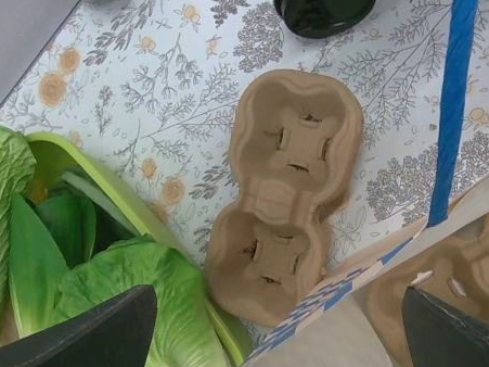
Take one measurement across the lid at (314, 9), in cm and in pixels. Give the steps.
Physical span: about 8.3 cm
Edges: (277, 9), (371, 9)
Apparent span = 371 - 277 = 94 px
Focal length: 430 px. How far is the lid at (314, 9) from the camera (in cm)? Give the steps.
Distance = focal length * physical span / apparent span = 430 * 8.3 / 94 = 38.0 cm
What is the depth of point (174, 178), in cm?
45.7
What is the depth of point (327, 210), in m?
0.410
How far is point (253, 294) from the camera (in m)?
0.387
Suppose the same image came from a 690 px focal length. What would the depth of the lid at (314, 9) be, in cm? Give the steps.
Distance = focal length * physical span / apparent span = 690 * 8.3 / 94 = 60.9 cm
